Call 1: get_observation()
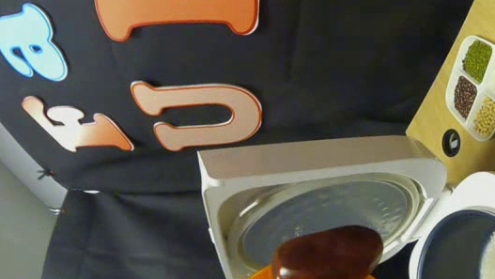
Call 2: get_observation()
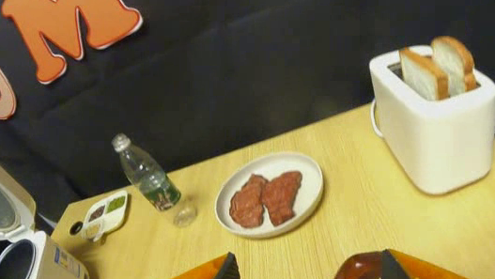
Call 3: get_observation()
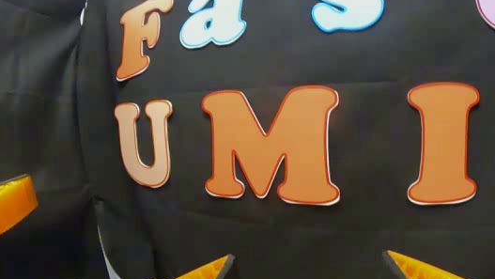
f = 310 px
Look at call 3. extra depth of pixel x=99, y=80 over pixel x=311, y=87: 25 centimeters
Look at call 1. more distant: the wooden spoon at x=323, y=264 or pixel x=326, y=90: Pixel x=326, y=90
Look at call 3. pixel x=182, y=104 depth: 83 centimeters
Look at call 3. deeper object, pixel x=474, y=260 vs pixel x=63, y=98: Pixel x=63, y=98
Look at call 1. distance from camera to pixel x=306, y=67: 57 centimeters
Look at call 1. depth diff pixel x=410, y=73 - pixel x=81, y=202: -39 centimeters
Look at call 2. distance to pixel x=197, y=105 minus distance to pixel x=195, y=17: 12 centimeters
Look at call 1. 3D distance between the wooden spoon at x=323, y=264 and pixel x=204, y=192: 14 centimeters
